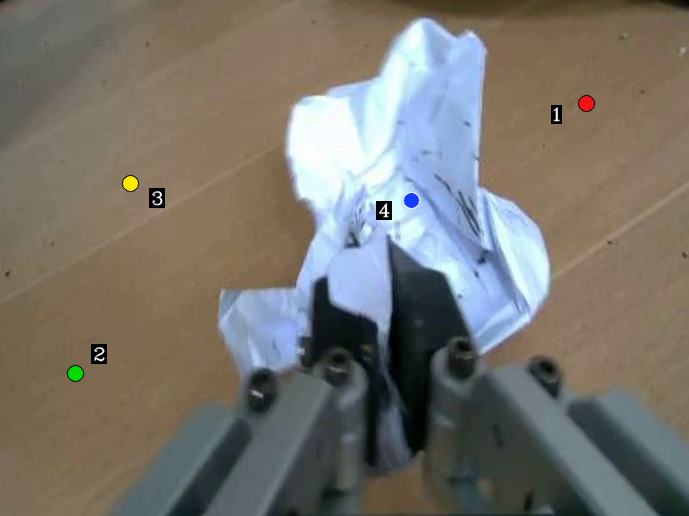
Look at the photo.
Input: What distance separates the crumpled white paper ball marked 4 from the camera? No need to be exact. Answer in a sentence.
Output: The distance from the camera to the crumpled white paper ball marked 4 comes out to 157 mm.
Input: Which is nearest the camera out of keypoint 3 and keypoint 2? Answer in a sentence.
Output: Of keypoint 3 and keypoint 2, nearest the camera position is keypoint 2.
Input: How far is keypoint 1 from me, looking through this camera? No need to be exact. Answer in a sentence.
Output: In this image, the depth of keypoint 1 is roughly 218 mm.
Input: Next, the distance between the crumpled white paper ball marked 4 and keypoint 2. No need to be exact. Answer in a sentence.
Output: The 3D distance between the crumpled white paper ball marked 4 and keypoint 2 comes to 180 mm.
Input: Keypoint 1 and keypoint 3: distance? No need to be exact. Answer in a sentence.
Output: The vector from keypoint 1 to keypoint 3 has a length of 292 mm.
